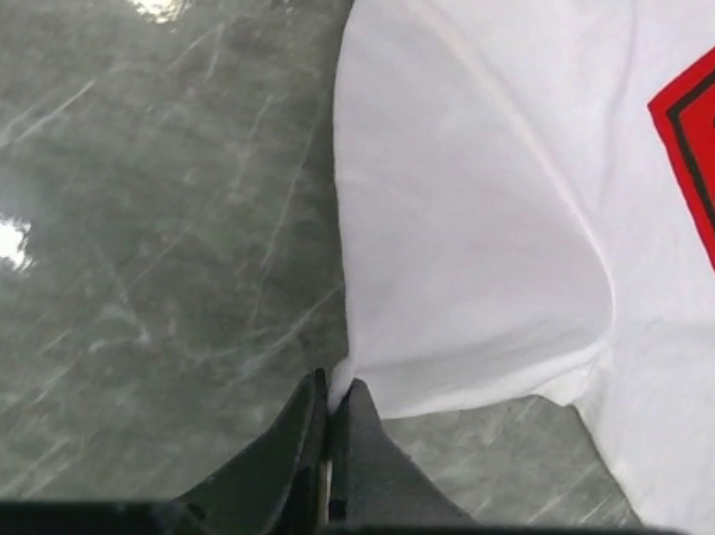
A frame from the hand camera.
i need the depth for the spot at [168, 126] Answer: 0.263 m
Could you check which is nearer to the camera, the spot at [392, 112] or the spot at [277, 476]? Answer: the spot at [277, 476]
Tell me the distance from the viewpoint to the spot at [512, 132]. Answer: 0.306 m
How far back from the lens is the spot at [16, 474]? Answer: 0.275 m
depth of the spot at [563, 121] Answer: 0.314 m
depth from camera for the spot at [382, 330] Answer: 0.312 m
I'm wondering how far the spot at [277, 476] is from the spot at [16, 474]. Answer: 0.239 m
